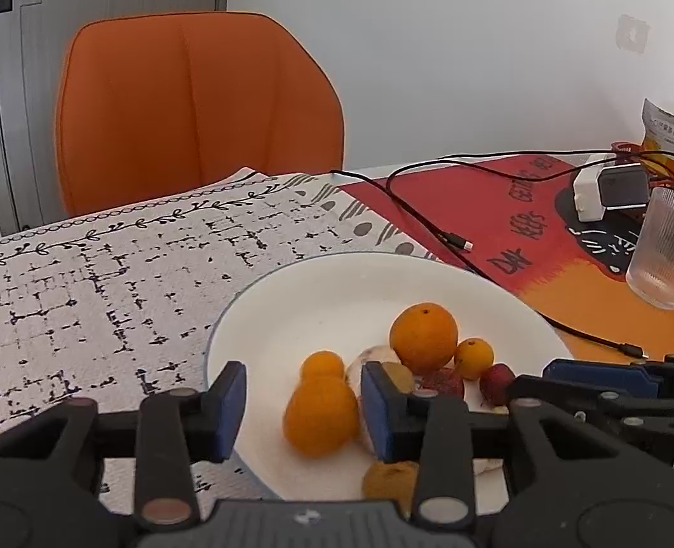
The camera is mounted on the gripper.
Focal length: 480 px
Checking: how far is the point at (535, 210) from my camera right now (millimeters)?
538 millimeters
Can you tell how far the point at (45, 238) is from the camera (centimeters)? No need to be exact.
35 centimeters
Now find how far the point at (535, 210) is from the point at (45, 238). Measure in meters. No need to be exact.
0.53 meters
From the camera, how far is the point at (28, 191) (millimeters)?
1337 millimeters
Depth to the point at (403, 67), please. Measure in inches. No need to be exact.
39 inches
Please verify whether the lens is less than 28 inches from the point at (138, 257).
yes
